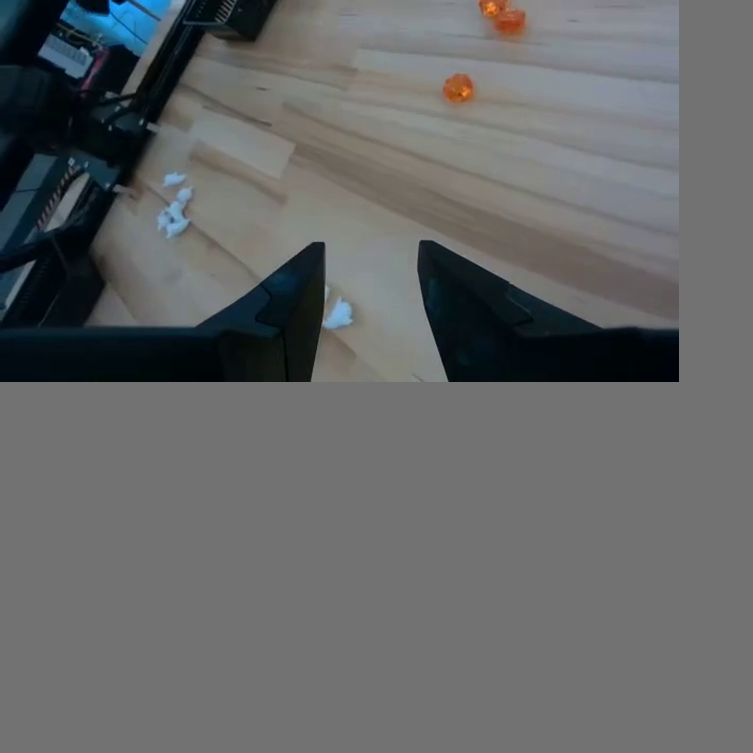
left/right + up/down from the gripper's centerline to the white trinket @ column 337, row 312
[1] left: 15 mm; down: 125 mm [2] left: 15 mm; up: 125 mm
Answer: 1
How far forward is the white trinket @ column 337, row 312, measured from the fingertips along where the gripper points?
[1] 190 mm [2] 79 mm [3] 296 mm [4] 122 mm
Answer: 4
